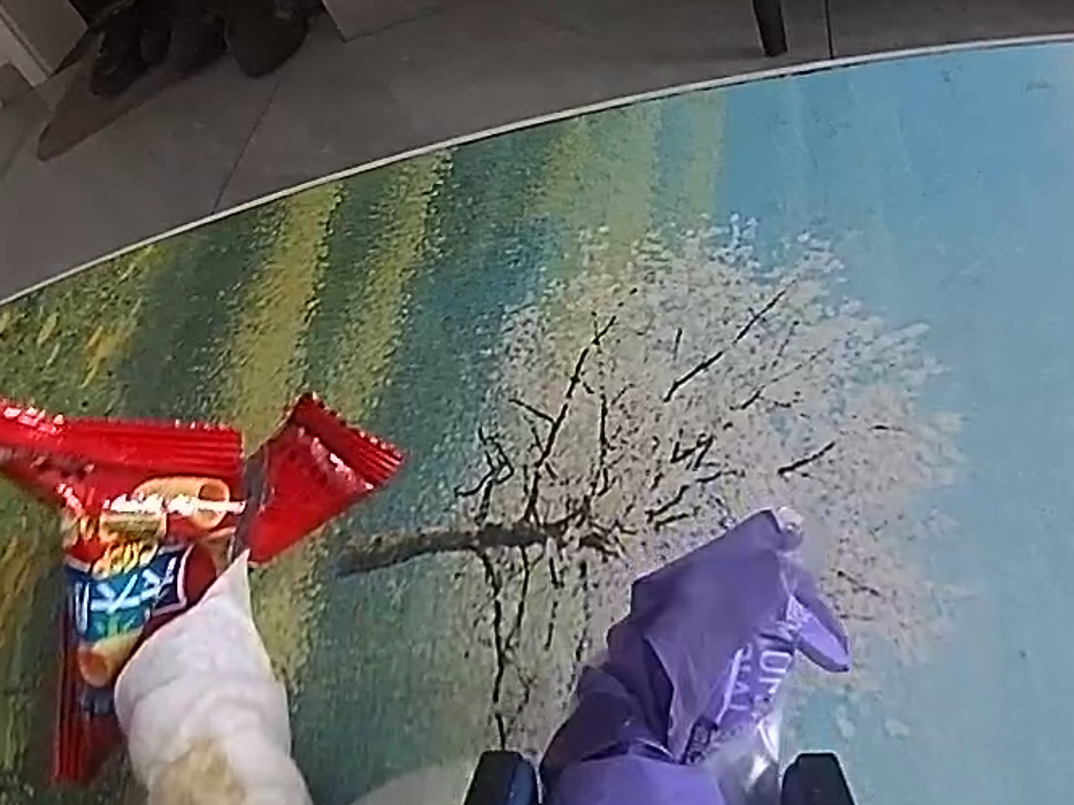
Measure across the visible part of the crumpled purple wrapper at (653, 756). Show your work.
True size ≈ 2.7 cm
Edges: (556, 732), (778, 788)
Apparent size = √((778 − 556)² + (788 − 732)²) = 229 px
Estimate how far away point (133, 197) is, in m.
1.279
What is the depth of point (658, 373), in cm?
19.9
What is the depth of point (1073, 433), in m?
0.166
